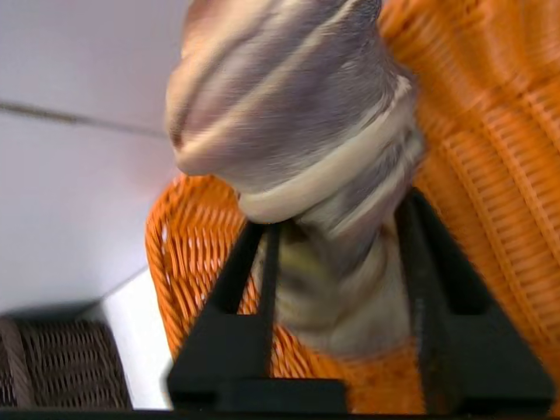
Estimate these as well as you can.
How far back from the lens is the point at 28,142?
243mm
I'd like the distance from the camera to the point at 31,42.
188mm
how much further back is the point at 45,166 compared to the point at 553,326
73mm
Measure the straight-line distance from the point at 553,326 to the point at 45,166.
326mm
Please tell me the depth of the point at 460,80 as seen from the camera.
219mm
